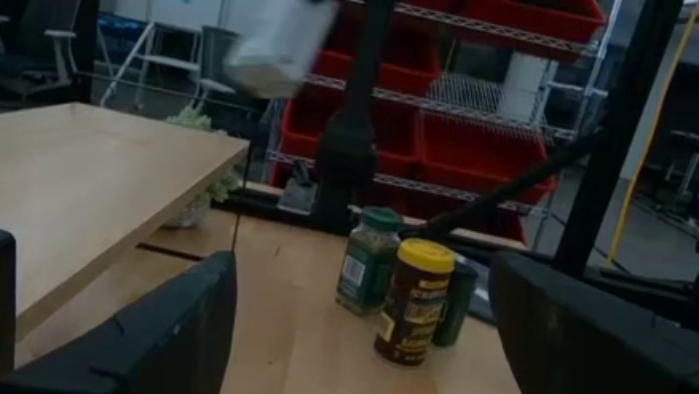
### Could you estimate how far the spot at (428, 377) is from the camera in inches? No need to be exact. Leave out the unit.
18

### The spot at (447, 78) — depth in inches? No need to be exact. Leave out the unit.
89

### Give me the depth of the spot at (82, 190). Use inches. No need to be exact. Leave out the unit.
12

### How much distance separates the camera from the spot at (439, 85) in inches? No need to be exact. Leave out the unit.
90

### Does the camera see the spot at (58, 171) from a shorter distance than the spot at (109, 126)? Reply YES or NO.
YES.

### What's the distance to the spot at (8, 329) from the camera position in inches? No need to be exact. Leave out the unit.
6

